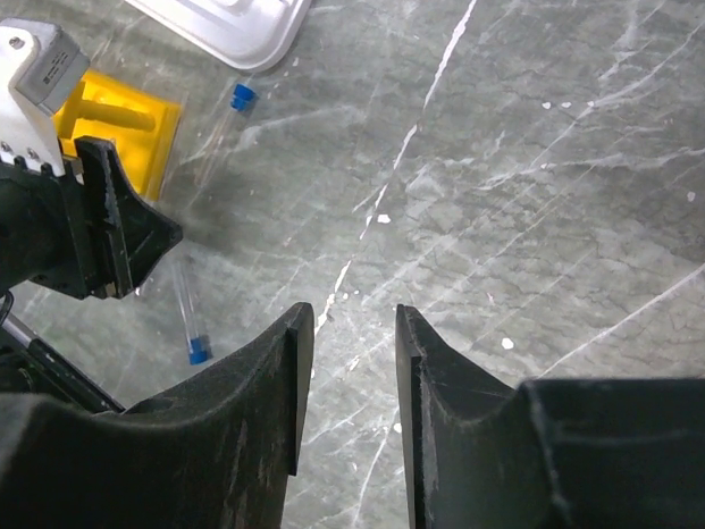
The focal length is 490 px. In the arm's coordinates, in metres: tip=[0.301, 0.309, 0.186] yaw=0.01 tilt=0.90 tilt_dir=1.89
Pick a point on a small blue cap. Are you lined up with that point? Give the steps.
Small blue cap: at (242, 100)
Where the gripper would land if lowered straight down: (465, 277)
Offset right in the image ≈ -0.159 m
Offset up in the image ≈ 0.124 m
Image right, in the arm's axes = (cos(yaw), sin(yaw)) = (cos(0.01), sin(0.01)) = (1.000, 0.010)
Image up, in the arm's axes = (-sin(yaw), cos(yaw)) = (-0.010, 1.000)
Move = offset right × image right + offset up × image up = -0.159 × (1.000, 0.010) + 0.124 × (-0.010, 1.000) = (-0.160, 0.122) m
Target = tip + move = (0.301, 0.309) + (-0.160, 0.122) = (0.141, 0.431) m
Distance to move = √((-0.160)² + 0.122²) = 0.201 m
Lined up (within 0.02 m)? 0.201 ≥ 0.02, so no
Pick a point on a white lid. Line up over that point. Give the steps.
White lid: at (238, 18)
Where the gripper would land if lowered straight down: (465, 277)
Offset right in the image ≈ -0.156 m
Offset up in the image ≈ 0.179 m
Image right, in the arm's axes = (cos(yaw), sin(yaw)) = (cos(0.01), sin(0.01)) = (1.000, 0.010)
Image up, in the arm's axes = (-sin(yaw), cos(yaw)) = (-0.010, 1.000)
Move = offset right × image right + offset up × image up = -0.156 × (1.000, 0.010) + 0.179 × (-0.010, 1.000) = (-0.158, 0.177) m
Target = tip + move = (0.301, 0.309) + (-0.158, 0.177) = (0.143, 0.486) m
Distance to move = √((-0.158)² + 0.177²) = 0.237 m
Lined up already (within 0.02 m)? 0.237 ≥ 0.02, so no
